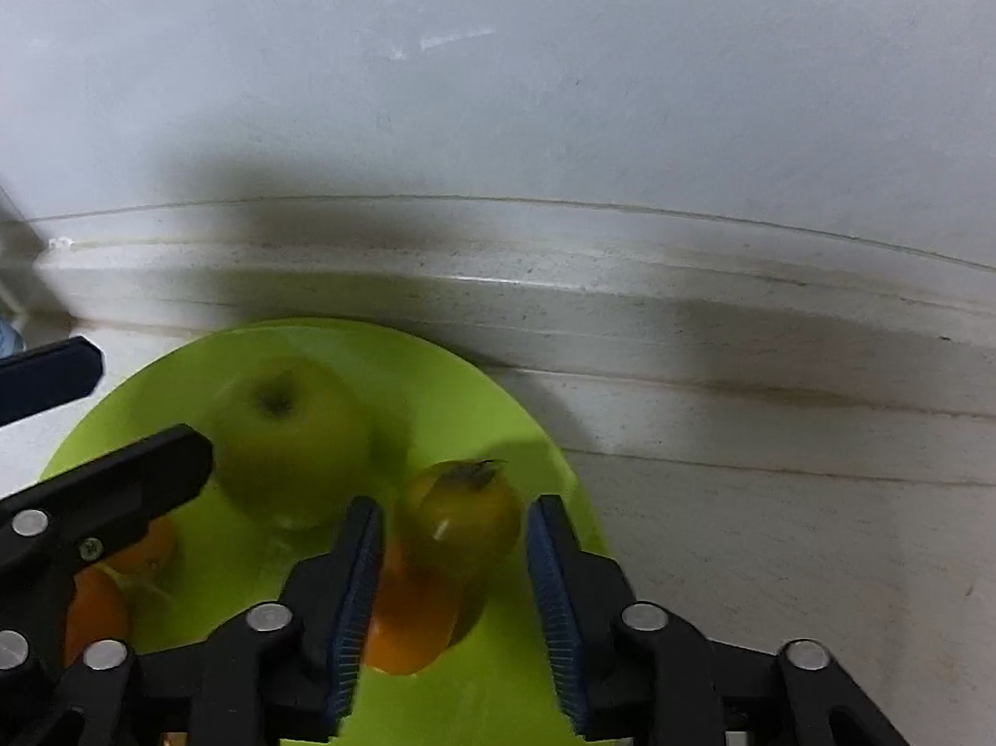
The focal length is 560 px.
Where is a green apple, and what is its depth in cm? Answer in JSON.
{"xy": [288, 431], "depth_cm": 14.4}
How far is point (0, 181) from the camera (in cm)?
19.1
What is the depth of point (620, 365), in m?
0.182
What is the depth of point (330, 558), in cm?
9.2
